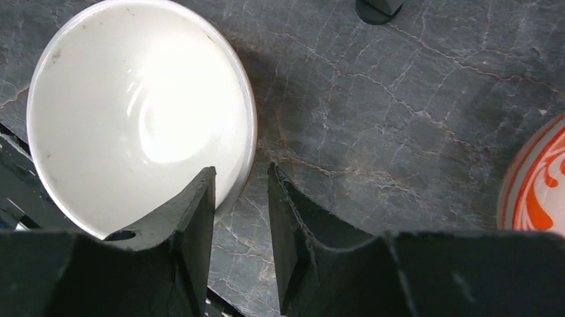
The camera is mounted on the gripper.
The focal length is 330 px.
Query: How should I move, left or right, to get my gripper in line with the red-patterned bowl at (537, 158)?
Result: right
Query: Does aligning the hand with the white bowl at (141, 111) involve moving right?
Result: No
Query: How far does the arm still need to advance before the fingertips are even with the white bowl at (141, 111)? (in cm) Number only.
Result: 5.2
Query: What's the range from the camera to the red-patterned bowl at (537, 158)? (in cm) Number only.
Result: 11.3
